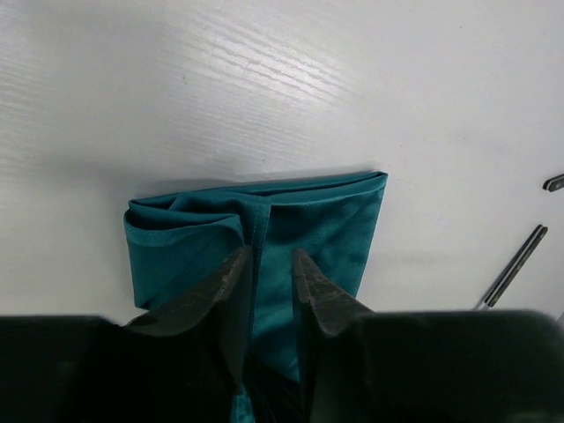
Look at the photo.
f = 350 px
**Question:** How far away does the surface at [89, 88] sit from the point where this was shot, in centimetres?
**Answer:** Roughly 14.8 cm from the viewpoint.

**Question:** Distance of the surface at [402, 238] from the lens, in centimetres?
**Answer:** Roughly 29.7 cm.

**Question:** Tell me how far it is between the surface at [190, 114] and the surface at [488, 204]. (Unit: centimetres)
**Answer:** Around 30.0 cm.

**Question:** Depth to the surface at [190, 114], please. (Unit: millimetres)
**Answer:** 172 mm or so.

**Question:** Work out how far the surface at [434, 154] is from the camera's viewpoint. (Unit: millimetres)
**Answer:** Roughly 268 mm from the viewpoint.

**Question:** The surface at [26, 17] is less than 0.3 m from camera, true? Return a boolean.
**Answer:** true

